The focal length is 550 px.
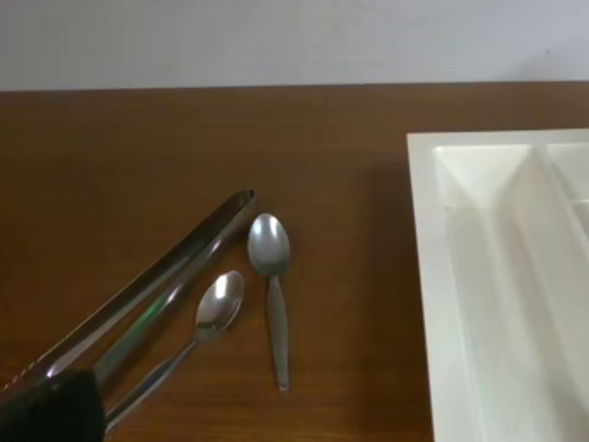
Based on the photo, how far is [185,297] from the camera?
368 millimetres

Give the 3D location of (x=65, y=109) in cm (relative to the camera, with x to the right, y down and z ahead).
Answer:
(-25.4, -12.6, 64.7)

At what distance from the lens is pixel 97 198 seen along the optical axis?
1.582 feet

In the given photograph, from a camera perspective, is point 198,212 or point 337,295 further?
point 198,212

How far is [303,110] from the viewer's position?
571mm

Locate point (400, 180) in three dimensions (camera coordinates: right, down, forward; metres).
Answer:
(0.088, -0.034, 0.446)

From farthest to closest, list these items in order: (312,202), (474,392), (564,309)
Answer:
1. (312,202)
2. (564,309)
3. (474,392)

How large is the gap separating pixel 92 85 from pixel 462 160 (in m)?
0.478

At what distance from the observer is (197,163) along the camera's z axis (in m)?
0.511

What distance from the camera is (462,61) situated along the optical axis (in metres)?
0.570

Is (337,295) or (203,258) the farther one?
(203,258)

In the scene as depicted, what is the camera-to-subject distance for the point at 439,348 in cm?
24.4

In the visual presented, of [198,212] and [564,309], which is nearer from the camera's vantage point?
[564,309]

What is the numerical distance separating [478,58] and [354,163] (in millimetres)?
210

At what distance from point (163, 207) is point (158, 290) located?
10.1 centimetres

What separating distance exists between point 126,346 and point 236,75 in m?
0.380

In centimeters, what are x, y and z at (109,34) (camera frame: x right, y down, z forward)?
(-20.5, -20.9, 63.7)

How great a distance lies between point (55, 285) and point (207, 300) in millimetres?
122

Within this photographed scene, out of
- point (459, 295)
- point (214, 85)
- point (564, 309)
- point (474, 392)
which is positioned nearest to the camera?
point (474, 392)

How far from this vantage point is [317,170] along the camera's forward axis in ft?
1.557

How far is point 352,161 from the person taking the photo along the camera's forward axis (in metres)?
0.480

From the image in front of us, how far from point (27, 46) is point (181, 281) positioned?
44.1cm

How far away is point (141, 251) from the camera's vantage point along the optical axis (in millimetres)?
415
